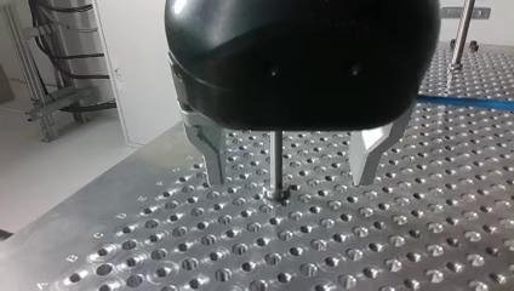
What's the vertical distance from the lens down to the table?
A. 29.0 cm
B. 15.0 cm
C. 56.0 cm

B

